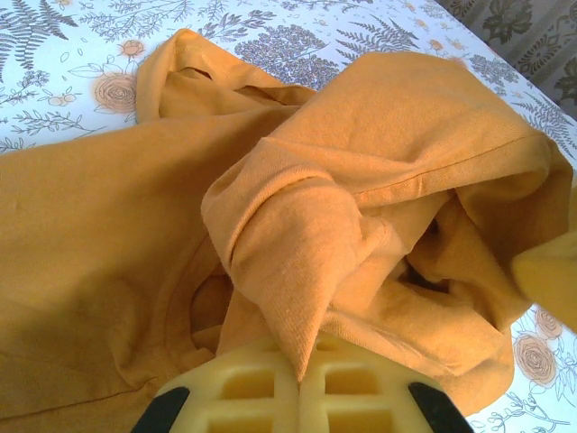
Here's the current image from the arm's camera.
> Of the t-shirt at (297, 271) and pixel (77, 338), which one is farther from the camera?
Pixel (77, 338)
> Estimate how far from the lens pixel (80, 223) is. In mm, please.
179 mm
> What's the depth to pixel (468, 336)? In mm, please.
141 mm
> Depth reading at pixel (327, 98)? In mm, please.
120 mm
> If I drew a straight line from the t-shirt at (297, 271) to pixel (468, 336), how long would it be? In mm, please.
101 mm
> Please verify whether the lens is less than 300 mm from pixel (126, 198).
Yes
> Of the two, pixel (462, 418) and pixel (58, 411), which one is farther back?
Pixel (58, 411)
